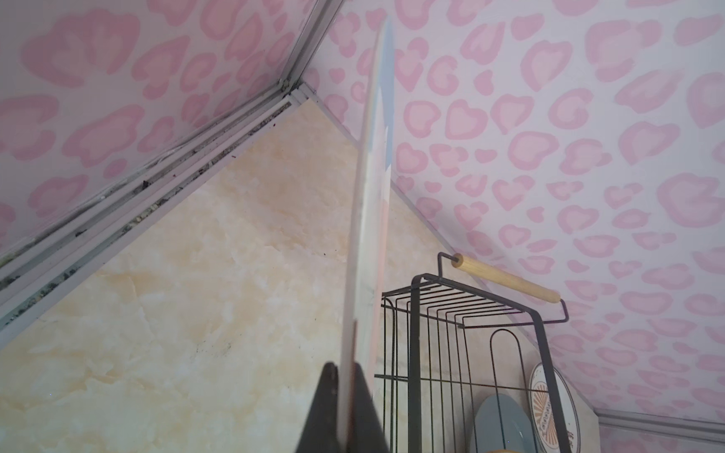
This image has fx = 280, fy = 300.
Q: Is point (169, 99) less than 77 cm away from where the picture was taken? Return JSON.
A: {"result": true}
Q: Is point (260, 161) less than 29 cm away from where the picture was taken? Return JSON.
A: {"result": false}
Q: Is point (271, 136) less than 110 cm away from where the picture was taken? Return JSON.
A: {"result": true}
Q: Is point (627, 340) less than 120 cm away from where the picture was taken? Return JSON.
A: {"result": true}
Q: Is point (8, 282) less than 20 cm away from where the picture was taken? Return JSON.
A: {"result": false}
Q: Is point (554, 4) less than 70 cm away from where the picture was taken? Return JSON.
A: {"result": true}
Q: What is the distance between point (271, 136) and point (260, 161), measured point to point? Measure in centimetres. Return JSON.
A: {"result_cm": 5.6}
